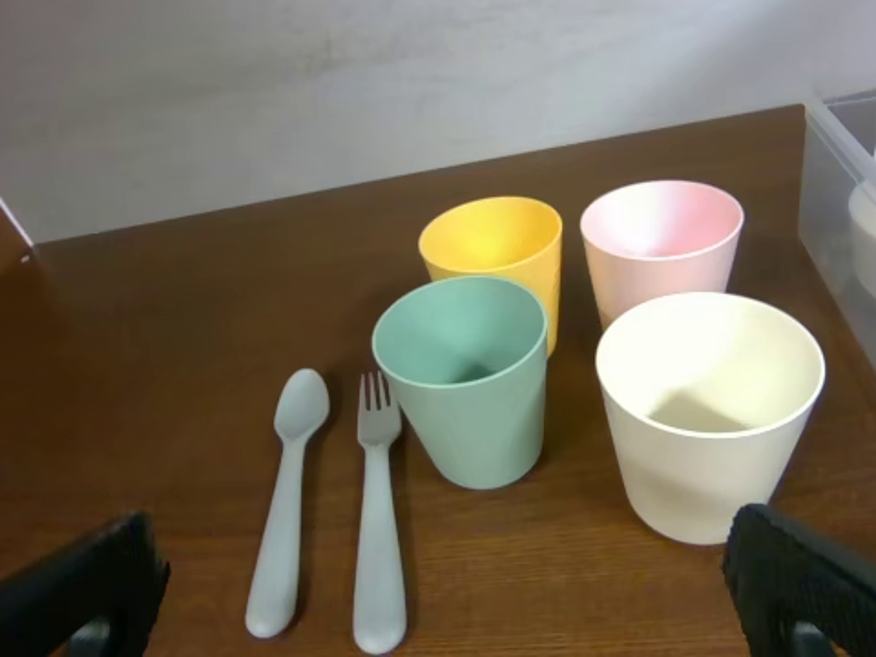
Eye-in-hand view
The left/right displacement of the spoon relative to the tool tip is 89 mm to the left.
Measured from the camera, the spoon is 351 mm away.
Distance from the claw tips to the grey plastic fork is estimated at 175 mm.
